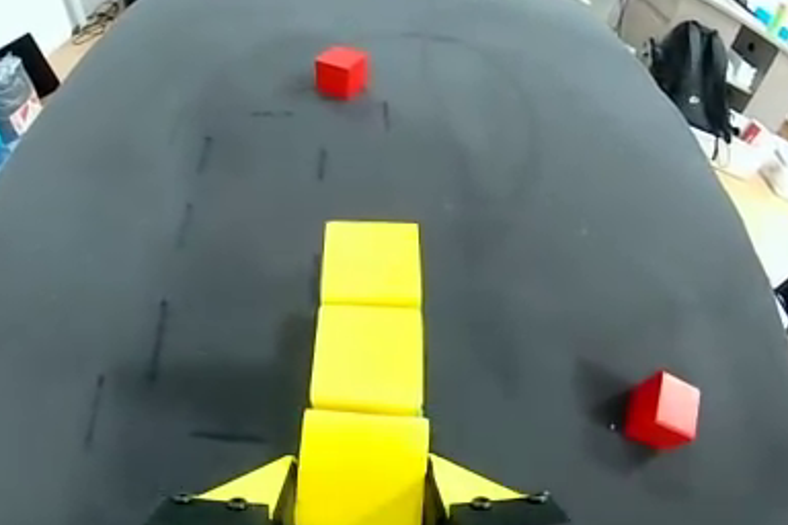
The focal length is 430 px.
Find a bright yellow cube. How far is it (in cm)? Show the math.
Pixel: (368, 361)
Edges: (314, 358), (424, 363)
Size in pixels = √((424 - 314)² + (363 - 358)²) = 110 px
Physical size ≈ 3.1 cm
Distance from the camera = focal length · physical size / size in pixels = 430 · 3.1 / 110 = 12.1 cm
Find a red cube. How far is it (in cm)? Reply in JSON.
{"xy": [663, 402], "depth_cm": 17.4}
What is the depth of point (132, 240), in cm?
24.6
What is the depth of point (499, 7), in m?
0.439
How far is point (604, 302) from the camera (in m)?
0.235
